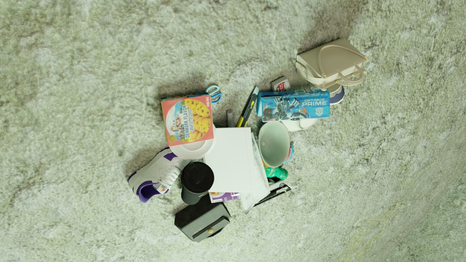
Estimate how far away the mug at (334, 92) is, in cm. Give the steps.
Endpoints: (335, 83), (335, 104)
Physical size: about 7.7 cm
Size in the image = 104 - 83 = 21 px
Focal length: about 330 px
Distance from the camera = focal length * physical size / size in the image = 330 * 7.7 / 21 = 121.0 cm
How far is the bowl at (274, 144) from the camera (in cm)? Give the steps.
Endpoints: (274, 121), (274, 167)
Physical size: about 17.1 cm
Size in the image = 167 - 121 = 46 px
Distance from the camera = focal length * physical size / size in the image = 330 * 17.1 / 46 = 122.7 cm
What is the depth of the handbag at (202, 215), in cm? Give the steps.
Endpoints: (181, 231), (225, 205)
Physical size: about 20.5 cm
Size in the image = sqrt((225 - 181)^2 + (231 - 205)^2) = 51 px
Distance from the camera = focal length * physical size / size in the image = 330 * 20.5 / 51 = 132.6 cm
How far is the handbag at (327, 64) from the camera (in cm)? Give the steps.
Endpoints: (295, 60), (368, 60)
Physical size: about 23.1 cm
Size in the image = 368 - 295 = 73 px
Distance from the camera = focal length * physical size / size in the image = 330 * 23.1 / 73 = 104.4 cm
